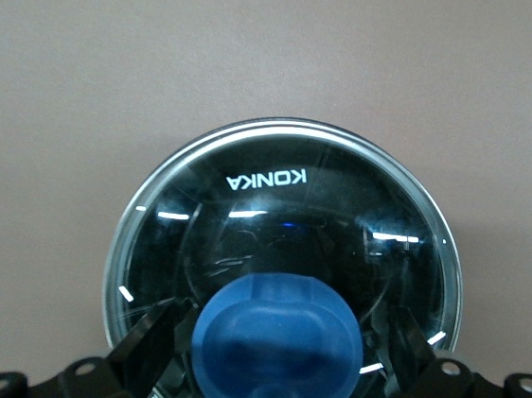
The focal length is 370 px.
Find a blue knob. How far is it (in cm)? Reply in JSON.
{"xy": [276, 334], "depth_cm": 13.0}
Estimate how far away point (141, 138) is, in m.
0.254
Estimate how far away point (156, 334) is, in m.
0.133
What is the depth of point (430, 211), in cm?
17.4
